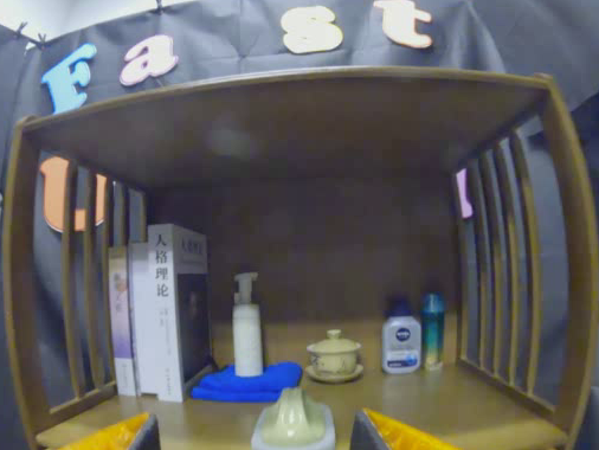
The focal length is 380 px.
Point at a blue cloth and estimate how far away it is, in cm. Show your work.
Pixel: (226, 389)
Endpoints: (194, 387), (300, 380)
Size in the image = √((300 - 194)² + (387 - 380)²) = 106 px
True size ≈ 14.5 cm
Distance from the camera = focal length × true size / size in the image = 380 × 14.5 / 106 = 52.0 cm
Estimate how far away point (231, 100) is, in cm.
33.1
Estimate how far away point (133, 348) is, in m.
0.487
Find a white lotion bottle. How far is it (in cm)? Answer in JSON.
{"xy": [246, 312], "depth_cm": 57.2}
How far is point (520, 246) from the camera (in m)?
0.377
